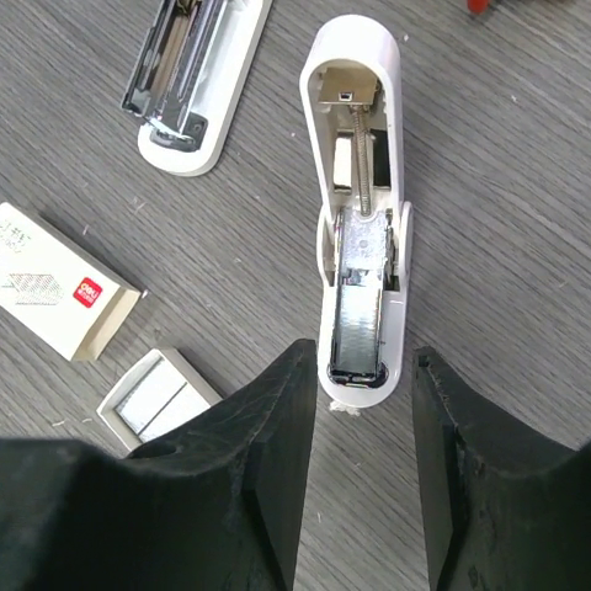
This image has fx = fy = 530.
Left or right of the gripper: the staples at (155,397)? Left
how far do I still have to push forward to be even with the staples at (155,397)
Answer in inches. 0.2 in
